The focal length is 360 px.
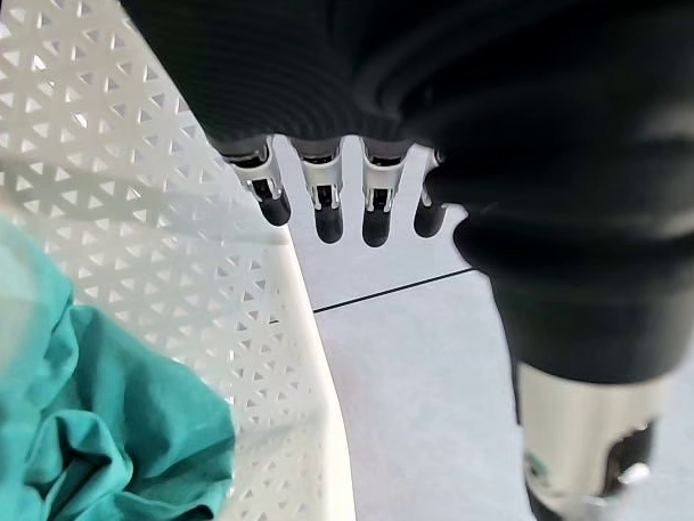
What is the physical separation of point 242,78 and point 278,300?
157mm

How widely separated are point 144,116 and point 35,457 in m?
0.157

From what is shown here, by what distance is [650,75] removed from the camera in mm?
38

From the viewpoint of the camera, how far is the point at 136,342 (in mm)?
188

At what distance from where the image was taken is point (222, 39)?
0.196 ft

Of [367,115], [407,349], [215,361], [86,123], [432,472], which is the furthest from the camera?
[407,349]

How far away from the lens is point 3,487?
0.437 feet

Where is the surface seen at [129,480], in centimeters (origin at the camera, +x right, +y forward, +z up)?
(-10.4, 16.8, -10.5)

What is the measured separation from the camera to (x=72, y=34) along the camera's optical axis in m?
0.152

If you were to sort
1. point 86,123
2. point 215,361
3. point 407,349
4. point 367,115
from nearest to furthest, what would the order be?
point 367,115 → point 86,123 → point 215,361 → point 407,349

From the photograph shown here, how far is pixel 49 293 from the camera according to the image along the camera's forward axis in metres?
0.158

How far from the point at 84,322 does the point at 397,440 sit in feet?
1.023

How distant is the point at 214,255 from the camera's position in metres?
0.212

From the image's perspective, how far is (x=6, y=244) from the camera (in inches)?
6.24

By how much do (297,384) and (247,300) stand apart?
5.8 cm

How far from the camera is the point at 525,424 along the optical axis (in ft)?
0.211

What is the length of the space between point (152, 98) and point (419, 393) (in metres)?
0.363

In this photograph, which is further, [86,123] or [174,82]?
[86,123]

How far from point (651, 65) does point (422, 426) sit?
0.398 metres

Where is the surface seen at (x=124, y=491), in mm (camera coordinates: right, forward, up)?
(-109, 172, -114)

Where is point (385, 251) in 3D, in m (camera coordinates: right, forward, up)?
(0.058, 0.522, 0.013)

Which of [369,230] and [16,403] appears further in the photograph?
[369,230]

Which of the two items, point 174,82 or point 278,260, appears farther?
point 278,260
